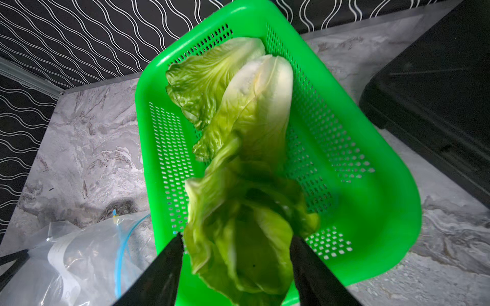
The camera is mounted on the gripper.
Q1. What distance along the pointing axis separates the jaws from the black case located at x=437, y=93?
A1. about 13.0 centimeters

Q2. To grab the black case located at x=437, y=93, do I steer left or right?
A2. right

